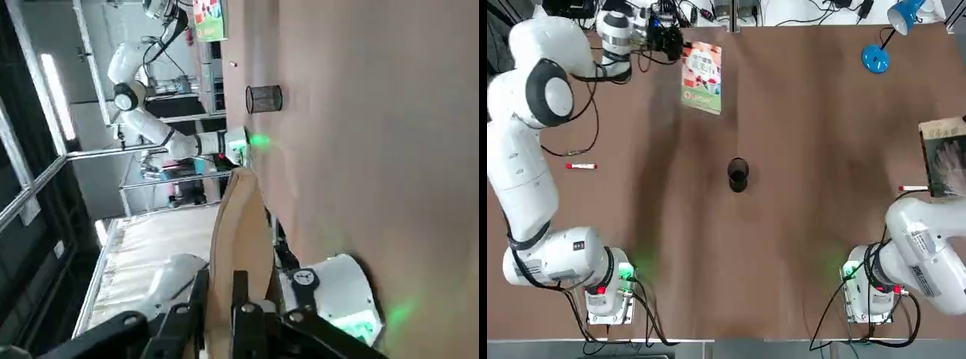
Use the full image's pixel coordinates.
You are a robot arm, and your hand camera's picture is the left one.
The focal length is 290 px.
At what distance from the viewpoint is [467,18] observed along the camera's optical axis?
12.11 inches

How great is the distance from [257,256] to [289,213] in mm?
813

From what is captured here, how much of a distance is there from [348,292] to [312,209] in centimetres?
28.1

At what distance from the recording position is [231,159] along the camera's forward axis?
148.7 centimetres

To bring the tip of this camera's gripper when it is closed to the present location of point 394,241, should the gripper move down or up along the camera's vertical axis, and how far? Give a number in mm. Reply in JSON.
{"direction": "down", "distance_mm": 44}

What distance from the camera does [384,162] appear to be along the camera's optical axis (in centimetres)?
46.7

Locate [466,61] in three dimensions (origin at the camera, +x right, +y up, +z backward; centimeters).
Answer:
(24.6, 13.0, -31.4)

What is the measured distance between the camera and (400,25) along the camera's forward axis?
396mm

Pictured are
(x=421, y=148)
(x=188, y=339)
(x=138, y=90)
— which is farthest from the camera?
(x=138, y=90)

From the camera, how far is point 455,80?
32.8cm

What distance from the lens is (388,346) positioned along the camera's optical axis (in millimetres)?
517

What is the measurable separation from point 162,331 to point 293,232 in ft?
2.983

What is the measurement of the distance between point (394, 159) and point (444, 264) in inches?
6.37

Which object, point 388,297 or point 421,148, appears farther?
point 388,297

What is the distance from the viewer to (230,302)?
0.444ft

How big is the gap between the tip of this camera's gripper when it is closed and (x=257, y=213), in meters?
0.052

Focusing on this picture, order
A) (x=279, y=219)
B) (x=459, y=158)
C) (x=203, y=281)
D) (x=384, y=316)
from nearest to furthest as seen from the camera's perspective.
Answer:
1. (x=203, y=281)
2. (x=459, y=158)
3. (x=384, y=316)
4. (x=279, y=219)

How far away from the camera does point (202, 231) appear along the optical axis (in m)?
2.218

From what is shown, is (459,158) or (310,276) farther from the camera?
(310,276)

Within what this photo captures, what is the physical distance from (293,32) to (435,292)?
65.9 cm

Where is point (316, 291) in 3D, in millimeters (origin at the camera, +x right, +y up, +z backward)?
(140, -203, -530)

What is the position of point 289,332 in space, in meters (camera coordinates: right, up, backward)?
(0.017, -0.052, -0.099)

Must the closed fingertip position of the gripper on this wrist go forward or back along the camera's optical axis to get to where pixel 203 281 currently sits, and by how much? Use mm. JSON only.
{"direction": "back", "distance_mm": 24}

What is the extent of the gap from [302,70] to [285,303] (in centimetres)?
54.4

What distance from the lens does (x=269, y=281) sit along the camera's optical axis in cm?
22.1

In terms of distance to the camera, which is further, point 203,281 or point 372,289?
point 372,289

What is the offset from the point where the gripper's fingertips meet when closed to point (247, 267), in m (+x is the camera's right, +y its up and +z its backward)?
(0.013, 0.002, -0.020)
